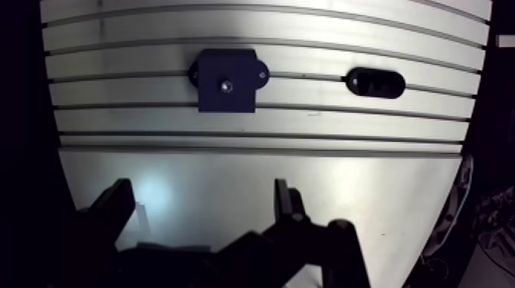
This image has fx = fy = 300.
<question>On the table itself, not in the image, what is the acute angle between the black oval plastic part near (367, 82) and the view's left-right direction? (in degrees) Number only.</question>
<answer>2</answer>
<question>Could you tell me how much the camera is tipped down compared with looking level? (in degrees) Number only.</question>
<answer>66</answer>
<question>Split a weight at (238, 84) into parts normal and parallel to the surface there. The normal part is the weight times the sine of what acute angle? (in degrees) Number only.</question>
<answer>90</answer>
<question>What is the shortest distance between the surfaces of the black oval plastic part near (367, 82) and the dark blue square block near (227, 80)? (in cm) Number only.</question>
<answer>12.1</answer>
